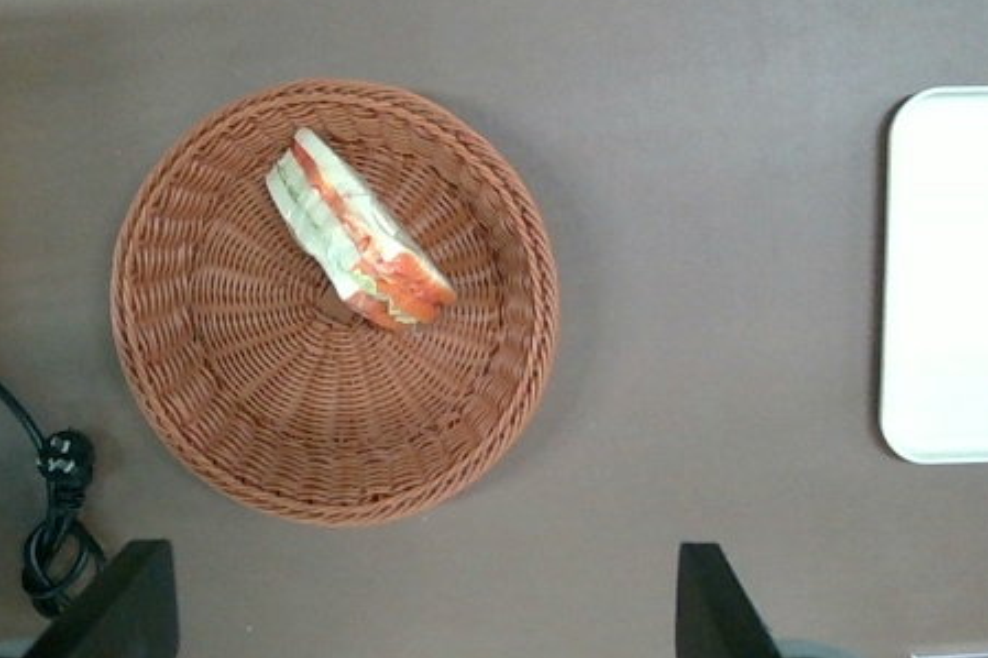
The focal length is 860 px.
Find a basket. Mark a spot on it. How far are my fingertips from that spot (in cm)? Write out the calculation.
Where the fingertips would meet: at (433, 555), depth ≈ 16.3 cm
Basket: at (317, 414), depth ≈ 60.3 cm
Forward = object depth − fingertip depth = 60.3 − 16.3 = 44.0 cm
Right of the fingertips ≈ -11.4 cm
Down from the fingertips ≈ 4.1 cm
Distance = √(forward² + right² + down²) = √(44.0² + (-11.4)² + 4.1²) = 45.6 cm
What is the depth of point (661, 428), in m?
0.615
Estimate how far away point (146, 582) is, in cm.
13.5
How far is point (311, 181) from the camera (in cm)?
53.1
